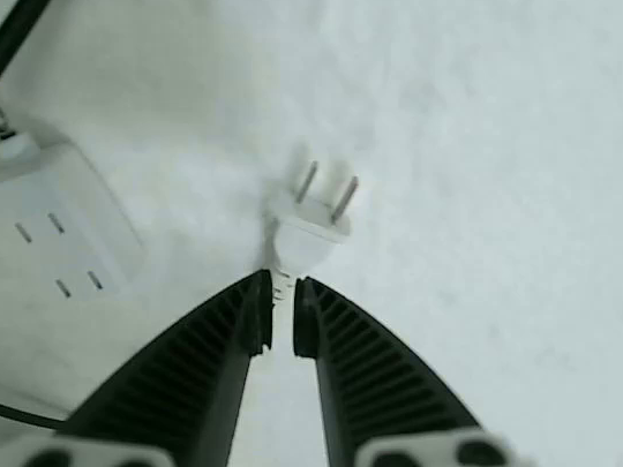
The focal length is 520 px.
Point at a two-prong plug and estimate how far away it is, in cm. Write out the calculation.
Position in the image: (313, 227)
Endpoints: (286, 192), (336, 245)
Apparent size = √((336 - 286)² + (245 - 192)²) = 73 px
True size ≈ 2.4 cm
Distance = focal length · true size / apparent size = 520 · 2.4 / 73 = 17.1 cm
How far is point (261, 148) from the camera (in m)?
0.161
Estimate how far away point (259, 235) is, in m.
0.178
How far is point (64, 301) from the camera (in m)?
0.201
